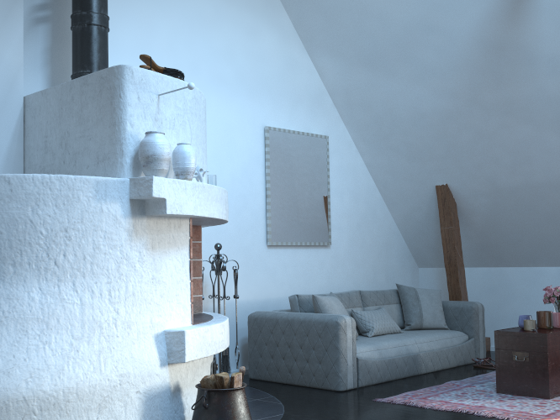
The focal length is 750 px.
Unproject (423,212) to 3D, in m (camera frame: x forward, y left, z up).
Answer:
(8.65, -1.64, -0.02)

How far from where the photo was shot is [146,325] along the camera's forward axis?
4.52m

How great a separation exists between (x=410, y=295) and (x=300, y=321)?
180 centimetres

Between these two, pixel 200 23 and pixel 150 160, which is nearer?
pixel 150 160

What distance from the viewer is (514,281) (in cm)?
847

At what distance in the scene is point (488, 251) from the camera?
28.0 ft

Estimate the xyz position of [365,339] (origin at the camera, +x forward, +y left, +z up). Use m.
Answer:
(6.79, -0.77, -1.18)

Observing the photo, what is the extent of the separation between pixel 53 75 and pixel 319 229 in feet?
10.9

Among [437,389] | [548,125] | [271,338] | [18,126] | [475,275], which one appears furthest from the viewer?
[475,275]

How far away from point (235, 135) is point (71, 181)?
303cm

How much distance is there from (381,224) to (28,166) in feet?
15.2

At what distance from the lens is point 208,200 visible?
195 inches

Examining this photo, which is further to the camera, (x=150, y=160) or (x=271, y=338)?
(x=271, y=338)

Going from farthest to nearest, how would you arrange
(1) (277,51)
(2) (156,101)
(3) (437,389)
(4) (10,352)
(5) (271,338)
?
(1) (277,51)
(5) (271,338)
(3) (437,389)
(2) (156,101)
(4) (10,352)

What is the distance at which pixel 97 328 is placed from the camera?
4.23m

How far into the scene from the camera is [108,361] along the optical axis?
13.9 feet

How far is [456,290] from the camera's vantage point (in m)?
8.27

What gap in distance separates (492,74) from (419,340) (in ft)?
8.43

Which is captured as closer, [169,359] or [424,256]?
[169,359]

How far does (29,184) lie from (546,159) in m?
5.10

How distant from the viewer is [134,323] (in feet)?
14.6

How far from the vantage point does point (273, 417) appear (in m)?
5.12

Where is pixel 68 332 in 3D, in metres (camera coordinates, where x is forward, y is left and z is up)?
(4.11, 1.18, -0.68)
